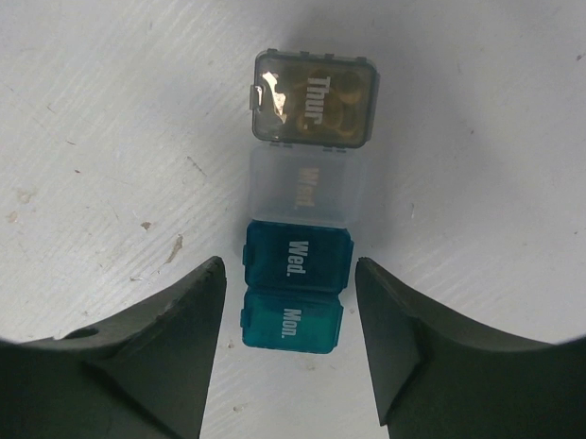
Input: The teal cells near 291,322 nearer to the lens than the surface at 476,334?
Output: no
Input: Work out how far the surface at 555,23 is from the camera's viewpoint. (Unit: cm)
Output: 12.6
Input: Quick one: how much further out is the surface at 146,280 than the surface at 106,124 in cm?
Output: 2.6
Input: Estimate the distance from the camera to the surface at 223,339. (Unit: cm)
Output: 18.2
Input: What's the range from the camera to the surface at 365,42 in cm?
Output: 13.1
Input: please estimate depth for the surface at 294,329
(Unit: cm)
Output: 14.9
